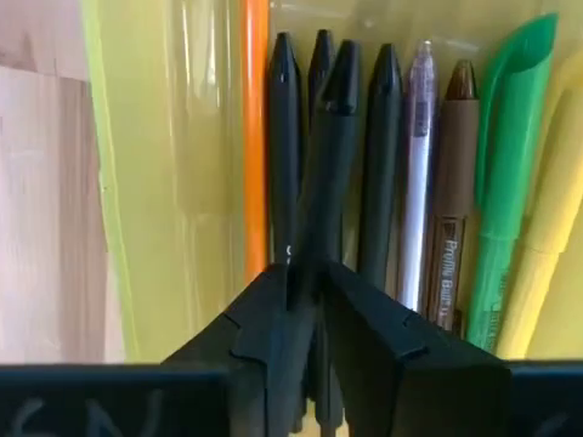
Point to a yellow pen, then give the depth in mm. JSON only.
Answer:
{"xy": [569, 171], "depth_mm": 120}

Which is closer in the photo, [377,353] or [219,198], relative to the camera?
[377,353]

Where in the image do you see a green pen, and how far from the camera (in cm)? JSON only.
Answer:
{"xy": [510, 159], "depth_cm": 11.9}

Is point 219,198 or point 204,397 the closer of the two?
point 204,397

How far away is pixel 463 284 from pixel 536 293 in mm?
23

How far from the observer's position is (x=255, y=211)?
13.0 centimetres

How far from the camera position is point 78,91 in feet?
0.416

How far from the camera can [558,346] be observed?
14.2 centimetres

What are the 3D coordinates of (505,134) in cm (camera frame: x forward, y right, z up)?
(11.8, 6.3, 2.5)

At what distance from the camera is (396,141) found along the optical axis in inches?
4.70

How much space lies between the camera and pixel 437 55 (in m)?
0.120

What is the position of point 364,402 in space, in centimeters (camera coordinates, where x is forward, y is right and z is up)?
(7.7, 1.4, -3.6)

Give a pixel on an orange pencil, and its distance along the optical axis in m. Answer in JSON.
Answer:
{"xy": [254, 135], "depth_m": 0.123}

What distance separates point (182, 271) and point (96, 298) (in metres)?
0.039

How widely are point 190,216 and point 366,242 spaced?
0.202 feet

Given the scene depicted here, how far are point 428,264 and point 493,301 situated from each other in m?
0.026

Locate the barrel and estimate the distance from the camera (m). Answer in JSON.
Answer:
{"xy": [312, 248], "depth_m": 0.099}

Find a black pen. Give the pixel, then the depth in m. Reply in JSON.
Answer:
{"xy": [332, 135], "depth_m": 0.091}

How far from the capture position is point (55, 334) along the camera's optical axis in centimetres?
15.9

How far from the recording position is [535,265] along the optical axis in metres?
0.131

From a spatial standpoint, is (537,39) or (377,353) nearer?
(377,353)

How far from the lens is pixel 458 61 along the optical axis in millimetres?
117
